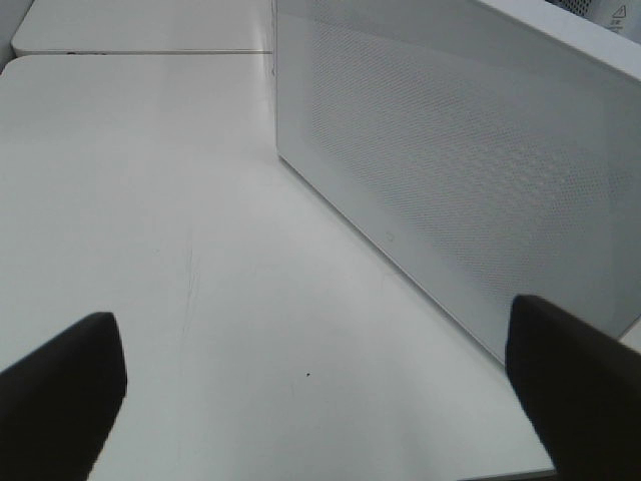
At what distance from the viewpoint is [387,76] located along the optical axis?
351mm

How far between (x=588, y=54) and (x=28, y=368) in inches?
10.04

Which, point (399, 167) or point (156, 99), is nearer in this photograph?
point (399, 167)

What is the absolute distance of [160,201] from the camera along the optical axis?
50.4 cm

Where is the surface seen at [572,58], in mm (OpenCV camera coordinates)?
(124, -78, 243)

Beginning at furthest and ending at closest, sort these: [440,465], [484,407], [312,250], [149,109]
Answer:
1. [149,109]
2. [312,250]
3. [484,407]
4. [440,465]

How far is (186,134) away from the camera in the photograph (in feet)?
1.902

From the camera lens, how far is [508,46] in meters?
0.267

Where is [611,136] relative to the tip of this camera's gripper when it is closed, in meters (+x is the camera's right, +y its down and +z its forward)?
(0.143, -0.072, 0.124)

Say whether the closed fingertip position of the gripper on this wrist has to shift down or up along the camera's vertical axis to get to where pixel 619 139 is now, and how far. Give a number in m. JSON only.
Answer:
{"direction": "up", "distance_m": 0.070}

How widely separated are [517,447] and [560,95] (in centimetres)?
25.0

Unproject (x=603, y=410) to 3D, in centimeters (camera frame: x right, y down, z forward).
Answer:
(4.9, 3.3, 8.6)

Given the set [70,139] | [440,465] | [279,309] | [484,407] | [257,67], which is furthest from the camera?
[257,67]

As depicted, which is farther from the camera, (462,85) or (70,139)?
(70,139)

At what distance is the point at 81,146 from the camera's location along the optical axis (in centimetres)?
55.5

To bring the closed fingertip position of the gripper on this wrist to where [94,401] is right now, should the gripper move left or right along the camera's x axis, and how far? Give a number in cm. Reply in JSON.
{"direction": "left", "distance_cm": 4.8}

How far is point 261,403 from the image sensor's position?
0.370 meters

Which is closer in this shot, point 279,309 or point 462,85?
point 462,85

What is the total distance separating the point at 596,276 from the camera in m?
0.286

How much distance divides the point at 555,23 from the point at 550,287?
0.519 feet

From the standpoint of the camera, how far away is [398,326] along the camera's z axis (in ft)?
1.379

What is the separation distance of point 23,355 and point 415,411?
0.303 meters

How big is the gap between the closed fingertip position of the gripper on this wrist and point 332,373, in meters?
0.283

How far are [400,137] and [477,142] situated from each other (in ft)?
0.228

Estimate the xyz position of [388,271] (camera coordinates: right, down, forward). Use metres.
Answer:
(0.065, 0.049, 0.459)

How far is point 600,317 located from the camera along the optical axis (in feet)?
0.967

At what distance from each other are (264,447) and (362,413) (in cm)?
7.4
